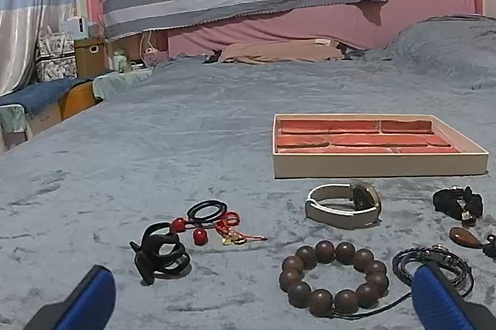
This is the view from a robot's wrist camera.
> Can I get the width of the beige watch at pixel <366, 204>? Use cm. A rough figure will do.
Around 8 centimeters
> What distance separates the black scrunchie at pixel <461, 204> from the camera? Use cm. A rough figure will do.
Around 40 centimeters
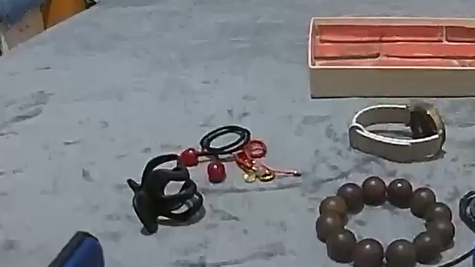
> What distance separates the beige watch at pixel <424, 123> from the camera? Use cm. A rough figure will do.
Around 38 centimeters
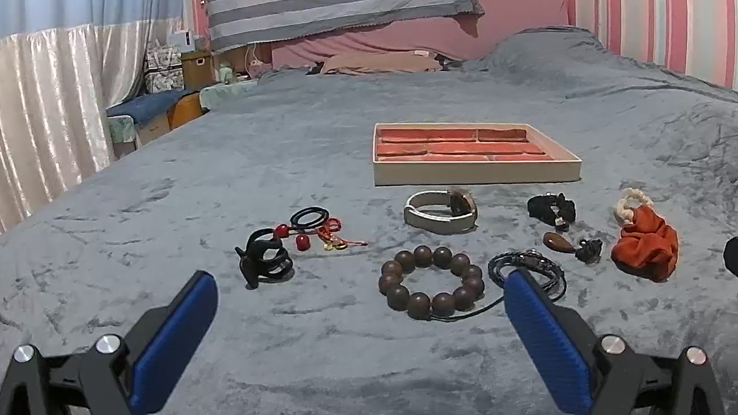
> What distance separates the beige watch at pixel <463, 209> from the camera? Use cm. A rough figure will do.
Around 39 centimeters
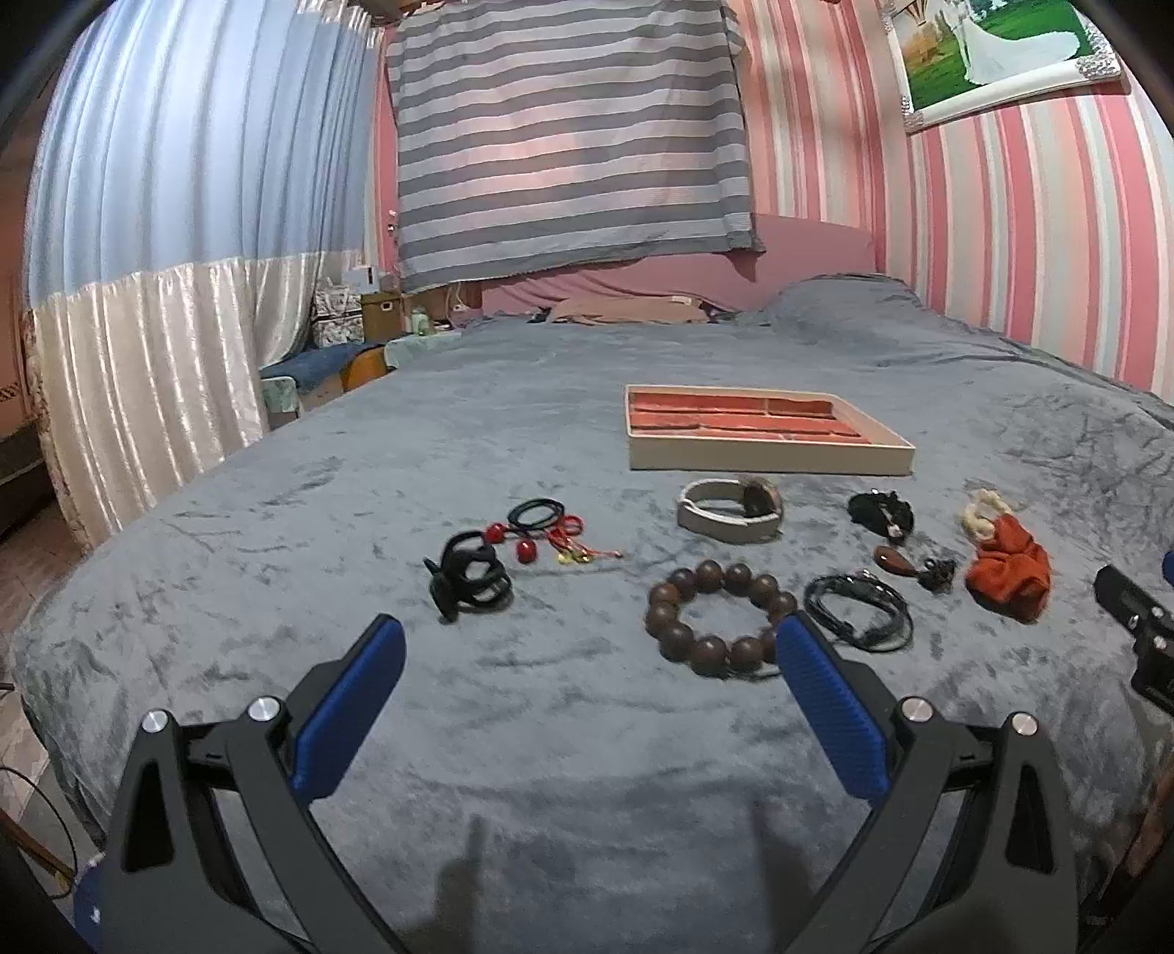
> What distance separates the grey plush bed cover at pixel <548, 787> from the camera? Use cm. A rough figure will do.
Around 16 centimeters
